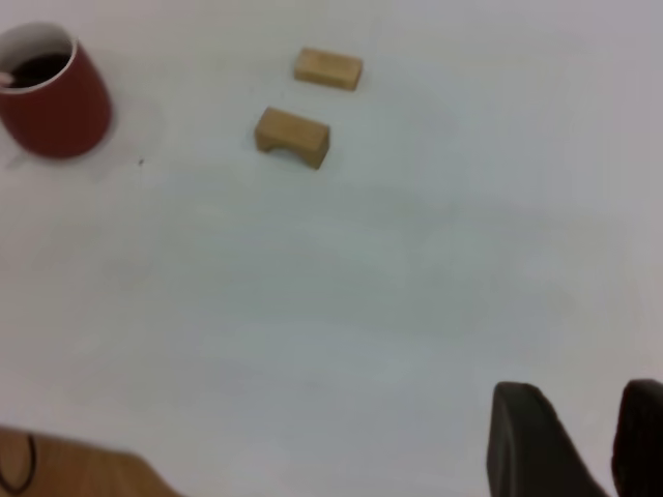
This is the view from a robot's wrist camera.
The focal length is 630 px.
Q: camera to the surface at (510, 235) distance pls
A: 53.2 centimetres
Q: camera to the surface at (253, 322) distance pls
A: 49.1 centimetres
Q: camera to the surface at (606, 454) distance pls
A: 45.3 centimetres
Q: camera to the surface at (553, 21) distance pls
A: 64.4 centimetres
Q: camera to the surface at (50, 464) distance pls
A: 43.9 centimetres
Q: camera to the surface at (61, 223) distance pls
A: 52.6 centimetres
